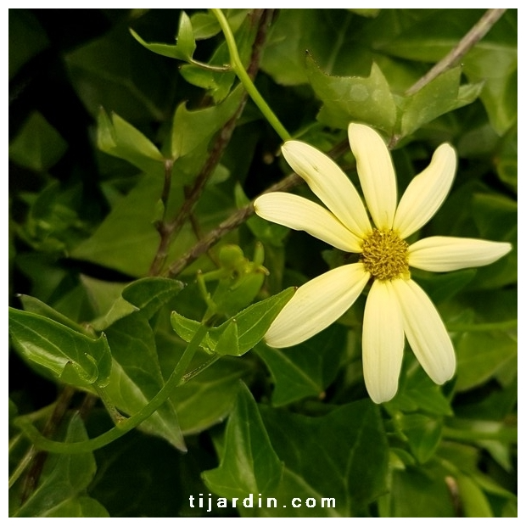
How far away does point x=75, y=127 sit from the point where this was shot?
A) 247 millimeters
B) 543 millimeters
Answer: A) 247 millimeters
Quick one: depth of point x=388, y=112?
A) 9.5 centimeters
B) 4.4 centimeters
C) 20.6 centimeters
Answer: C) 20.6 centimeters
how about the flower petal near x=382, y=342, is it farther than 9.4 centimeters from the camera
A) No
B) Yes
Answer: B) Yes
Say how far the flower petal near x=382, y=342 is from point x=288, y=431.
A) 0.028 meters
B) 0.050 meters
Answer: B) 0.050 meters
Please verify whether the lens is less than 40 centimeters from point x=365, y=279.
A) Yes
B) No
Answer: A) Yes
